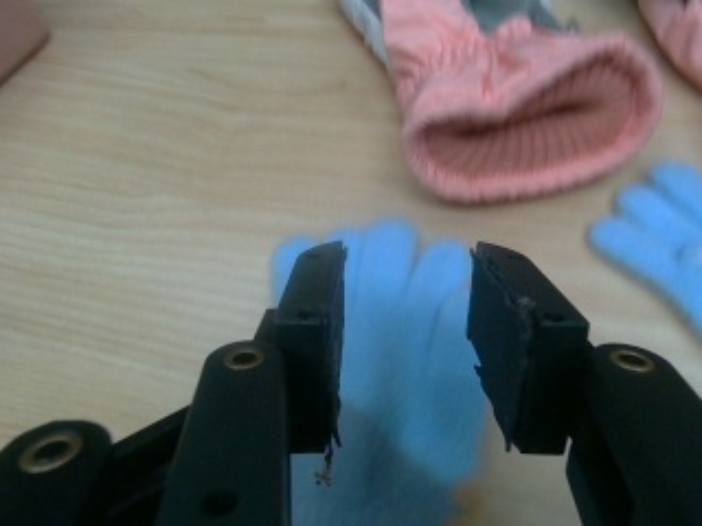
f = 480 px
Question: Is the camera more than 4cm away from point (150, 502)? Answer yes or no.
Answer: yes

Question: please estimate depth for point (369, 60)
Answer: 26.5cm

Question: I'd like to know which is nearer the camera: point (55, 207) or point (490, 314).
Answer: point (490, 314)

Question: Please tell me the depth of point (439, 264) as seen from the camera.
Answer: 17.3cm

Question: Depth estimate for point (23, 342), please.
Answer: 18.5cm

Question: Distance of point (617, 314) from the lens?
Answer: 16.1cm

Question: Find the distance between point (23, 342) and point (439, 264).
Answer: 16.2cm

